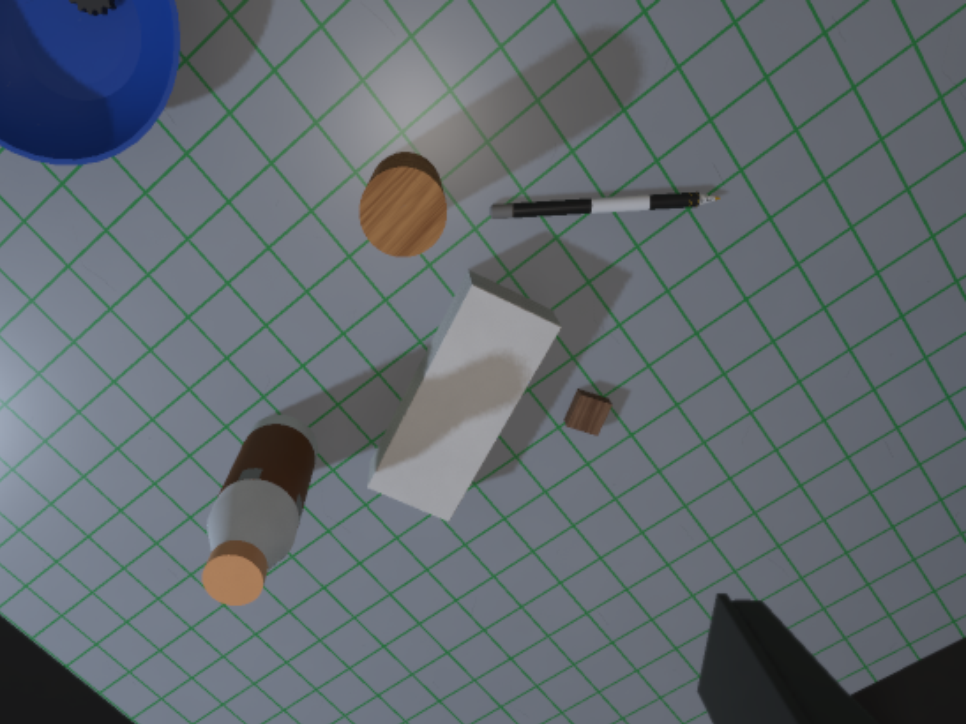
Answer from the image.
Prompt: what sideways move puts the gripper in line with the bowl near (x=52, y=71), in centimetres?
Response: Close to 18.7 centimetres left.

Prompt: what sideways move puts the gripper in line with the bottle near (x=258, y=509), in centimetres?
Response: Close to 6.9 centimetres left.

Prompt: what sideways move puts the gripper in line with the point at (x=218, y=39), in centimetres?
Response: Close to 9.5 centimetres left.

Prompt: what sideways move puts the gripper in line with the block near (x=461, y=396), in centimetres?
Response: Close to 3.9 centimetres right.

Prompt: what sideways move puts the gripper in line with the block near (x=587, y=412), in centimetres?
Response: Close to 12.1 centimetres right.

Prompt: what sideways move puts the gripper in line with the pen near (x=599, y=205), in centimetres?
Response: Close to 11.6 centimetres right.

